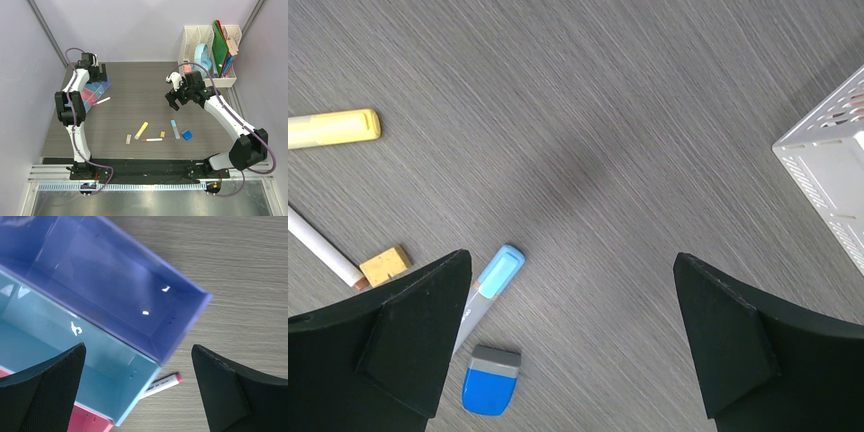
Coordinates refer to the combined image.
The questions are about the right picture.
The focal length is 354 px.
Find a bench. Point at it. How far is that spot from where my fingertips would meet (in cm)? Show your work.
Where the fingertips would meet: pixel (570, 257), depth ~ 14.9 cm
Bench: pixel (603, 135), depth ~ 30.7 cm
Ahead = object depth - fingertip depth = 30.7 - 14.9 = 15.8 cm
Right of the fingertips ~ 2.5 cm
Down from the fingertips ~ -8.8 cm
Straight-line distance = sqrt(ahead**2 + right**2 + down**2) = sqrt(15.8**2 + 2.5**2 + (-8.8)**2) = 18.3 cm
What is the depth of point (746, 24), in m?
0.311
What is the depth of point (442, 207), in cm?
29.8
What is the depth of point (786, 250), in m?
0.339
